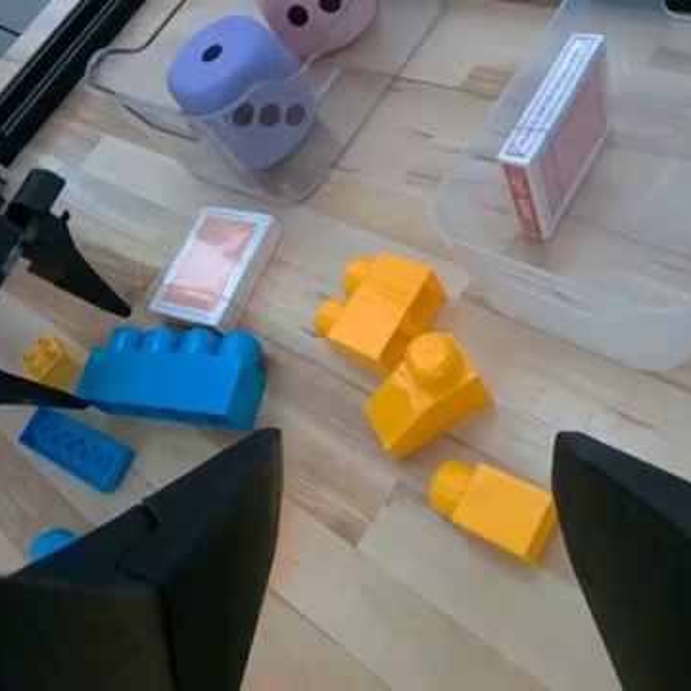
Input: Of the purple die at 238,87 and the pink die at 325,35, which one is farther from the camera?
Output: The pink die.
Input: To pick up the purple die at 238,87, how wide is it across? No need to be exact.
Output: Approximately 4 inches.
